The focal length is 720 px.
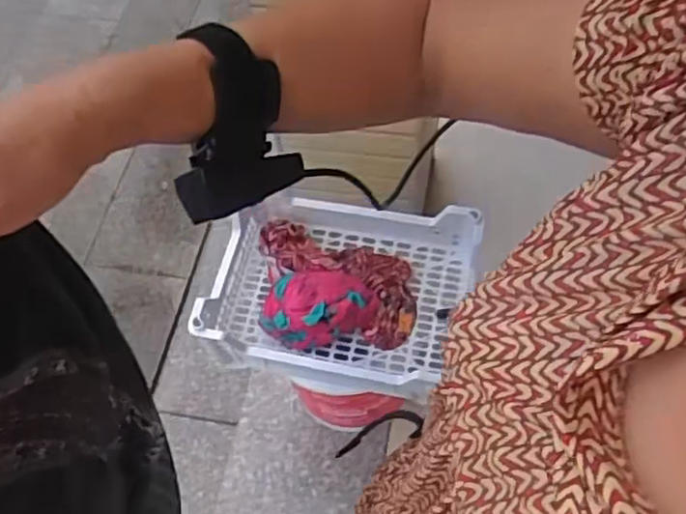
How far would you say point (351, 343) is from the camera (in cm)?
118.0

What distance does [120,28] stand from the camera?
217.2 cm

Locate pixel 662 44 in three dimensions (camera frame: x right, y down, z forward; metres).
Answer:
(0.126, -0.083, 0.285)

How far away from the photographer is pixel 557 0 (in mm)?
371

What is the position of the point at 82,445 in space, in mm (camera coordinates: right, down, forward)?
(-174, 126, 482)

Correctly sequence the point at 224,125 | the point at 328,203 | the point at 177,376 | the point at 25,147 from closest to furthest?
the point at 25,147 → the point at 224,125 → the point at 328,203 → the point at 177,376

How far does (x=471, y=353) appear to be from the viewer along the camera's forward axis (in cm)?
34.4

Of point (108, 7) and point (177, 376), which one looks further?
point (108, 7)

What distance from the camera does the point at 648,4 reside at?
0.962 ft

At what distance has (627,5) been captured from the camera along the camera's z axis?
0.30m

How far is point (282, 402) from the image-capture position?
1594 millimetres

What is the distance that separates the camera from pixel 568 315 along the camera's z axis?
306 mm

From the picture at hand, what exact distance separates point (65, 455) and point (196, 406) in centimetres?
139.7

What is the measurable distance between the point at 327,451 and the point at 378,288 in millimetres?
498

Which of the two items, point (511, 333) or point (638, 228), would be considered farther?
point (511, 333)

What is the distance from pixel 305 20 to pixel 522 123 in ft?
0.43

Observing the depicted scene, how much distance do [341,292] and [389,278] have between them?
0.290 feet

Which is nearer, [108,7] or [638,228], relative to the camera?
[638,228]

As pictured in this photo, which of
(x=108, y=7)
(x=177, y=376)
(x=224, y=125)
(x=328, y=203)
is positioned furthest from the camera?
(x=108, y=7)

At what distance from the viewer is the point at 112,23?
230.9 cm

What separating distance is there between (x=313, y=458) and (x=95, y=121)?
128.2 cm

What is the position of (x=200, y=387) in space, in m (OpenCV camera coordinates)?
(-0.365, 0.336, 1.854)

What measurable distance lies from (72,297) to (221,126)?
132 millimetres
